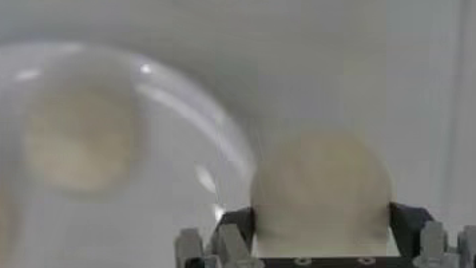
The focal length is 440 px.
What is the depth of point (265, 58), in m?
0.393
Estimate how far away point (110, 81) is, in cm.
33.3
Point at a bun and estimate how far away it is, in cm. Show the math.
Position in the image: (321, 186)
Edges: (252, 192), (391, 192)
Size in the image = 391 − 252 = 139 px
Actual size ≈ 7.1 cm
Distance from the camera = focal length × actual size / size in the image = 440 × 7.1 / 139 = 22.5 cm
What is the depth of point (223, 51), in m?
0.380
